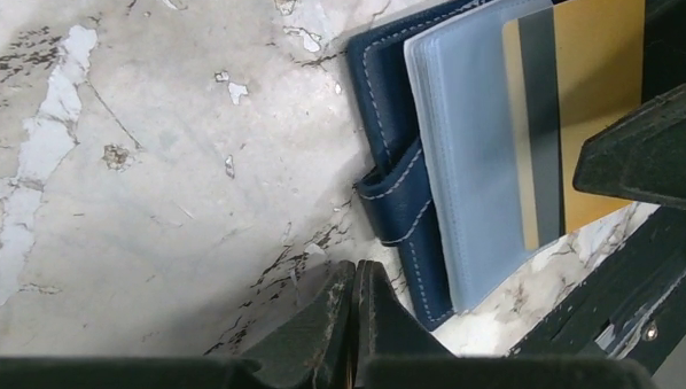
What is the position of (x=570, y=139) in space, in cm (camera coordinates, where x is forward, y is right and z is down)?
(16.2, 7.7, -1.9)

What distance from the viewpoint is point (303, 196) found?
138 mm

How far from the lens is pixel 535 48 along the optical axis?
0.144 meters

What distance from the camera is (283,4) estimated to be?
12.3 centimetres

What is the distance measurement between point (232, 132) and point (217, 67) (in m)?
0.015

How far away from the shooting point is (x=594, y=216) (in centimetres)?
18.1

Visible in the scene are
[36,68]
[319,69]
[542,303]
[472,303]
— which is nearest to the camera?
[36,68]

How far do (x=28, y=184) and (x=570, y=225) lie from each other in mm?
165

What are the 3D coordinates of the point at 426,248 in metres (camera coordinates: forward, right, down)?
(0.156, 0.027, 0.017)

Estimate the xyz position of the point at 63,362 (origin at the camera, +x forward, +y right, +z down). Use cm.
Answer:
(3.5, -1.9, 1.2)

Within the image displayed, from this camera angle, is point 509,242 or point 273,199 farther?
point 509,242

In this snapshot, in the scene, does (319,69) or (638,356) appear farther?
(638,356)

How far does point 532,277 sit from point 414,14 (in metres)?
0.125

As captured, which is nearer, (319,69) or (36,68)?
(36,68)

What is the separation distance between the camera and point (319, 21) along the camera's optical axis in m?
0.129

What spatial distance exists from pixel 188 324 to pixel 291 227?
36mm

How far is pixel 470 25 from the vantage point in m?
0.132

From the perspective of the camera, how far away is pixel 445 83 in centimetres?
13.3

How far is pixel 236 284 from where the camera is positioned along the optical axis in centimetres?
13.3

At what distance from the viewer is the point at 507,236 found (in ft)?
0.543

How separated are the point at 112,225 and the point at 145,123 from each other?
0.024 meters

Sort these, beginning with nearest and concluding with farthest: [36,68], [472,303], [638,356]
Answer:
[36,68] → [472,303] → [638,356]
